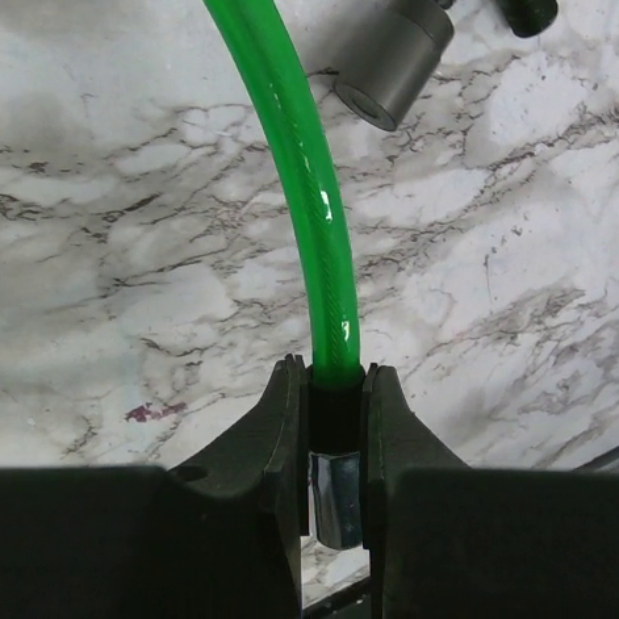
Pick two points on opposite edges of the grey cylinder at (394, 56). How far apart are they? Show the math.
True span ≈ 2.7 cm
Endpoints: (362, 35), (428, 78)
Span in the image = √((428 - 362)² + (78 - 35)²) = 79 px
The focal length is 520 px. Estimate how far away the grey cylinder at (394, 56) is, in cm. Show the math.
Depth = focal length · true span / span in the image = 520 · 2.7 / 79 = 17.8 cm
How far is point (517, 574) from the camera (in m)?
0.030
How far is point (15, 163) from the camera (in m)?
0.158
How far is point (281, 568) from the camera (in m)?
0.058
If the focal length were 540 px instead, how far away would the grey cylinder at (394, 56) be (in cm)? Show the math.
Depth = focal length · true span / span in the image = 540 · 2.7 / 79 = 18.5 cm
